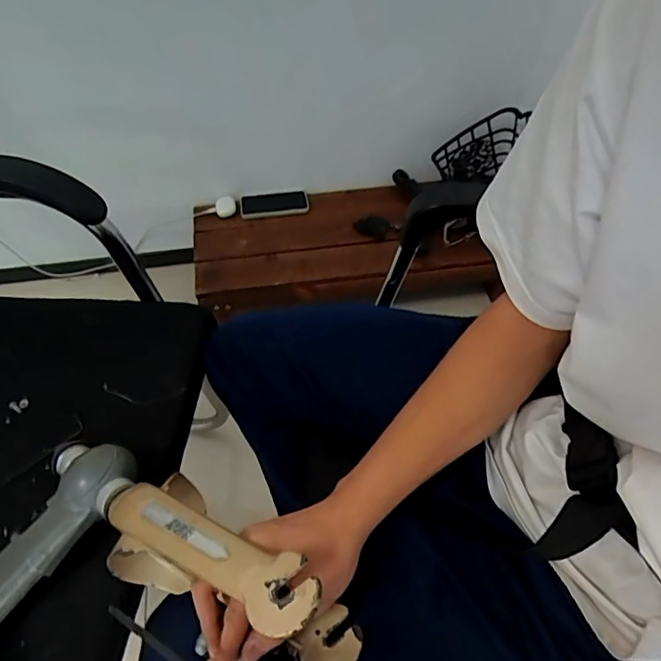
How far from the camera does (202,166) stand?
3.569 ft

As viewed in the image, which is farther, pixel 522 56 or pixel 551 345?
pixel 522 56

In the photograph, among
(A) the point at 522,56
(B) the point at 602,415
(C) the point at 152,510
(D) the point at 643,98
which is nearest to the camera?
(D) the point at 643,98

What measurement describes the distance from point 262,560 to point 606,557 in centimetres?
23.7

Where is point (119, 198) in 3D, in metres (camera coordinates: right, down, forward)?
(-0.471, -0.295, 1.103)

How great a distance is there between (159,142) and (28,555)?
78.1cm

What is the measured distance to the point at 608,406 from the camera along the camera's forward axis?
32.1 centimetres

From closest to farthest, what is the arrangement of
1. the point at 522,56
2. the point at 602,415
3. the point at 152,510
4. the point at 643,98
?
the point at 643,98 < the point at 602,415 < the point at 152,510 < the point at 522,56

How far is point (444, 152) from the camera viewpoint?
119.1 centimetres

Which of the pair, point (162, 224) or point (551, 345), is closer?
point (551, 345)

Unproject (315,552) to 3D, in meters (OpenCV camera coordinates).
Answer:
(-0.011, 0.158, 0.353)

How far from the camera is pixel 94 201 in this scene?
565 millimetres

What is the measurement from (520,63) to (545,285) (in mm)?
979

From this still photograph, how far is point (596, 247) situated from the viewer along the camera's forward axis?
0.991 feet

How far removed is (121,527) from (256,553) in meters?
0.13

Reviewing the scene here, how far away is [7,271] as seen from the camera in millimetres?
1220

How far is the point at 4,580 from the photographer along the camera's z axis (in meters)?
0.43

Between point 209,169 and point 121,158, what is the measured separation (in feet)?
0.61

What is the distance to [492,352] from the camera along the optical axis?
416mm

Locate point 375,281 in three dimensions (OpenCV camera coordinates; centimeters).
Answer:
(10.2, -11.1, 113.2)

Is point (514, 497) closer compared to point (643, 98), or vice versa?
point (643, 98)

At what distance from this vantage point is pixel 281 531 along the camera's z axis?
0.36 meters

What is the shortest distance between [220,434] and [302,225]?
20.45 inches
